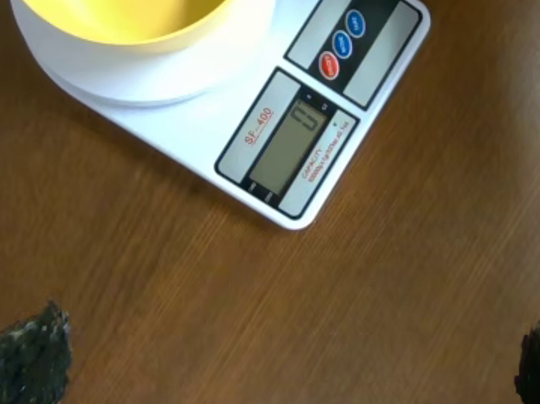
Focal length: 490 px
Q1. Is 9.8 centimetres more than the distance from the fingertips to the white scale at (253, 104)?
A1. no

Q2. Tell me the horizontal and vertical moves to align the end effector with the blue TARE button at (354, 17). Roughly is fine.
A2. 3 centimetres right, 3 centimetres up

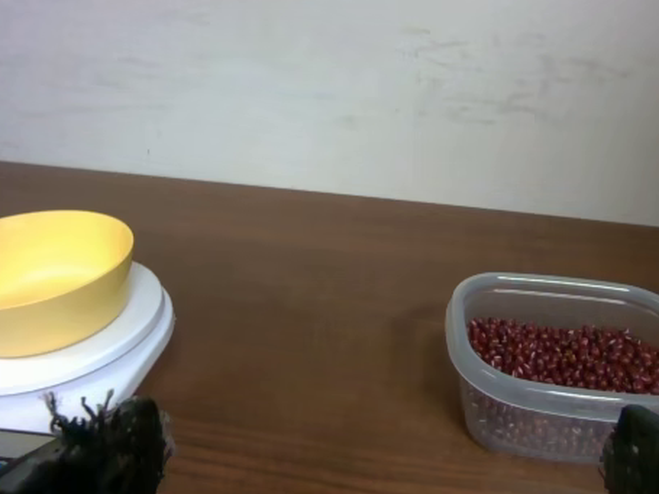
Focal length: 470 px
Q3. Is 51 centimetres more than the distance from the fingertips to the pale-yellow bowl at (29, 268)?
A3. yes

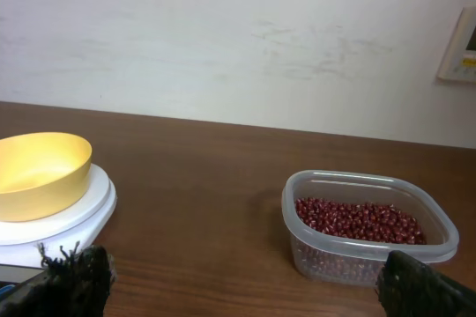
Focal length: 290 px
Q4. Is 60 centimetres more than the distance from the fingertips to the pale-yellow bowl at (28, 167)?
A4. yes

